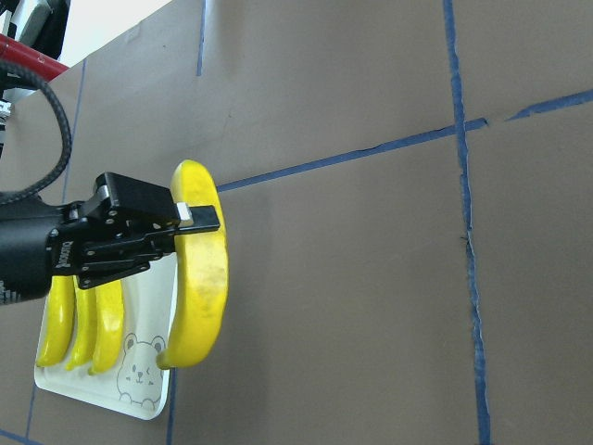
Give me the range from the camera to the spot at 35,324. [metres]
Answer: 0.85 m
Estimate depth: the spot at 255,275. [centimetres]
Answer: 54 cm
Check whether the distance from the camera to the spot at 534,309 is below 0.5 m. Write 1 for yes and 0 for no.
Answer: 1
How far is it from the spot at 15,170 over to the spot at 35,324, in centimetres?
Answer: 46 cm
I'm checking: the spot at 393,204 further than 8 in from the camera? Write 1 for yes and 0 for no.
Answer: 1
